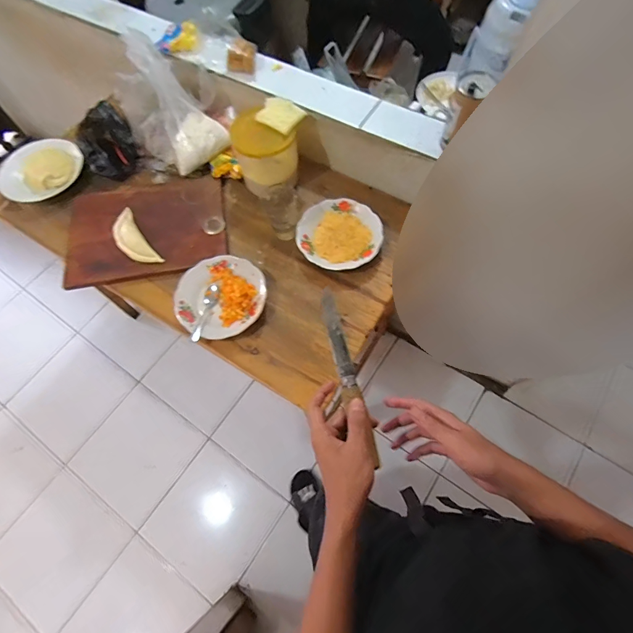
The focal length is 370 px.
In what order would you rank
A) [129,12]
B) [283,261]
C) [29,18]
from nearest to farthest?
[283,261], [129,12], [29,18]

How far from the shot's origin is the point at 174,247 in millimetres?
927

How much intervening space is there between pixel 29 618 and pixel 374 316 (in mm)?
1546

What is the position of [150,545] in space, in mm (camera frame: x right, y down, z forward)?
(-592, 814, 1333)

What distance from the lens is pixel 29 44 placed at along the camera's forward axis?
1338 millimetres

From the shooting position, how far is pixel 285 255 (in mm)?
915

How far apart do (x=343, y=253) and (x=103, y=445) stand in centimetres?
128.0

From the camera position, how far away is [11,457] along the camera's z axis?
57.18 inches

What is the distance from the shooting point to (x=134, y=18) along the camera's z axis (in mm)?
1057

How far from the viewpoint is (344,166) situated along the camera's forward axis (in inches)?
39.63

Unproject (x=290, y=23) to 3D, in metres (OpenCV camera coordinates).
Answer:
(-0.112, -1.249, 1.594)

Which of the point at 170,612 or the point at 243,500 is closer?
the point at 170,612

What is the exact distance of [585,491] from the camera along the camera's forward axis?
1344 mm

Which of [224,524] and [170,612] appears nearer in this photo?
[170,612]

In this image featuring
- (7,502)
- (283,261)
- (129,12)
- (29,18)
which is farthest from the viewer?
(7,502)

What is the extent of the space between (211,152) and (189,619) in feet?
4.88

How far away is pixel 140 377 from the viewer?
1.60m

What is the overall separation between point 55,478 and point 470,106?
178.3 centimetres

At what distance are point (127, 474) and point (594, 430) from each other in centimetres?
177.5

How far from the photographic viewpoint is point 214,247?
906mm

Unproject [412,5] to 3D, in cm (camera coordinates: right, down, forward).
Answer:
(35.3, -114.3, 137.7)

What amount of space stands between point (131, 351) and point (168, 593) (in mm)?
922

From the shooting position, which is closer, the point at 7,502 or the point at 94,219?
the point at 94,219
